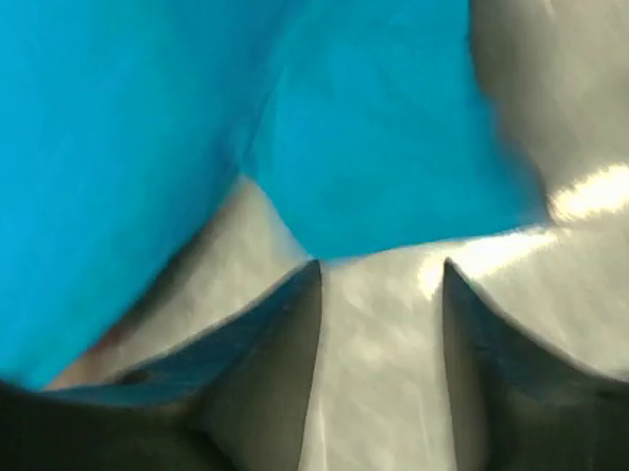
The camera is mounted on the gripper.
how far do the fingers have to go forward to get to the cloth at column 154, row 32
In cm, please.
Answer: Approx. 19.0 centimeters
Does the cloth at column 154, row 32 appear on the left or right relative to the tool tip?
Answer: Left
